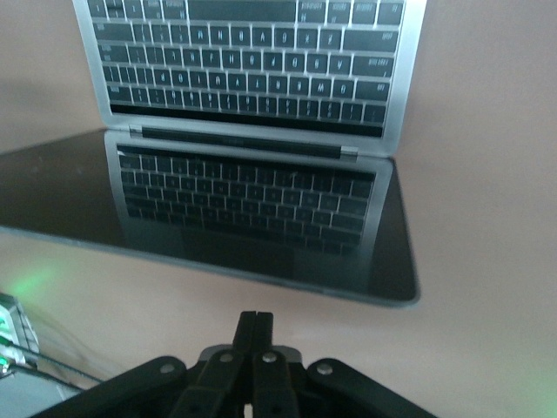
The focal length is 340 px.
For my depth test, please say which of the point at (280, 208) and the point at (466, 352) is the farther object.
The point at (466, 352)
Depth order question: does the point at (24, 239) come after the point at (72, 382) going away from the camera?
No
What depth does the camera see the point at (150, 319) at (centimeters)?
50.8 centimetres
